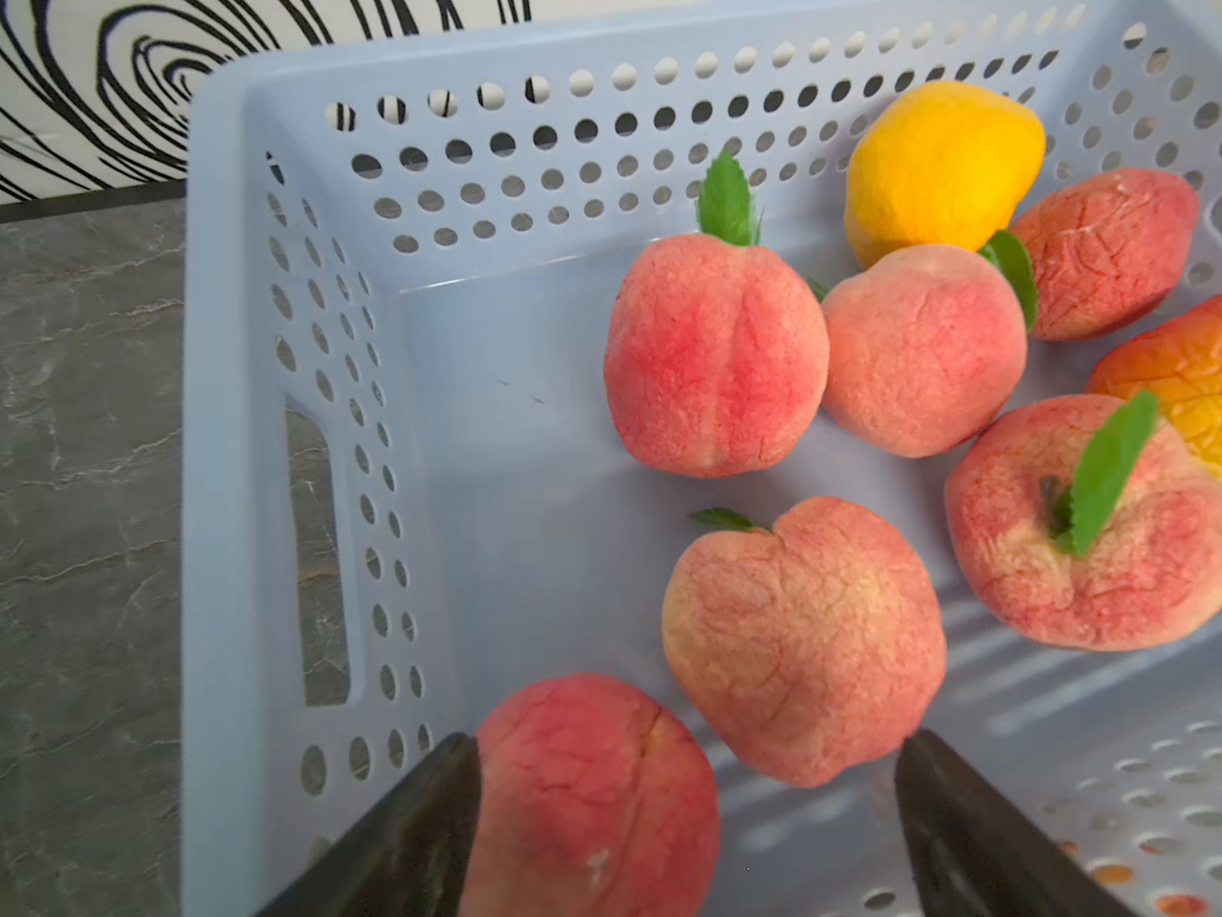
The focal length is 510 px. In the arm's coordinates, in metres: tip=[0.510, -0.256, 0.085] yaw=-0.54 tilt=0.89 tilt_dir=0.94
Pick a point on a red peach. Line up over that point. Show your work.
Red peach: pixel (592, 793)
Where the gripper would land: (675, 744)
Error right in the image ≈ -0.017 m
Error up in the image ≈ -0.008 m
Image right, in the arm's axes = (cos(yaw), sin(yaw)) = (cos(-0.54), sin(-0.54)) = (0.858, -0.514)
Image up, in the arm's axes = (-sin(yaw), cos(yaw)) = (0.514, 0.858)
Move = error right × image right + error up × image up = -0.017 × (0.858, -0.514) + (-0.008) × (0.514, 0.858) = (-0.019, 0.002) m
New position = tip + move = (0.510, -0.256) + (-0.019, 0.002) = (0.491, -0.254) m
Length of the move = √((-0.019)² + 0.002²) = 0.019 m
Lined up to begin with (within 0.02 m)? 0.019 < 0.02, so yes
